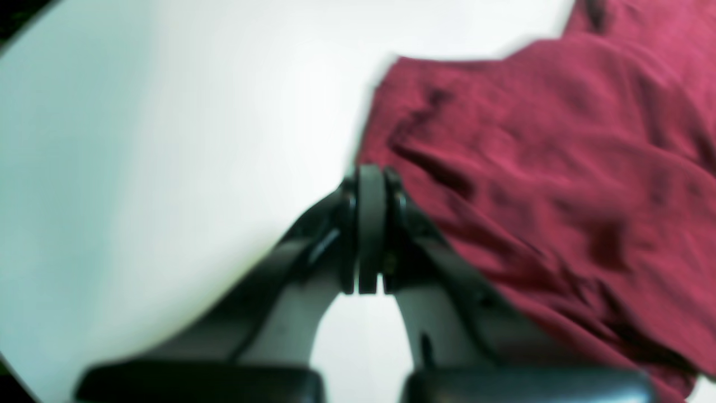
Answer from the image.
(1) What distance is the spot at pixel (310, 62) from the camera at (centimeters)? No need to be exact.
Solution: It's about 17 centimeters away.
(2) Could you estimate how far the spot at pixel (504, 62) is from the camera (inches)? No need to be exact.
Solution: About 8 inches from the camera.
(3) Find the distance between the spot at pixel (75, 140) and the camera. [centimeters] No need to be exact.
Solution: I'd say 14 centimeters.
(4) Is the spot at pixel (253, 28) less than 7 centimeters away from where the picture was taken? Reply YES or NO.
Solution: NO
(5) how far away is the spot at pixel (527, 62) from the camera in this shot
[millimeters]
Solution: Around 211 millimeters.
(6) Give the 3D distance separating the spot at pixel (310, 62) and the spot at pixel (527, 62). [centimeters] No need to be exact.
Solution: roughly 15 centimeters
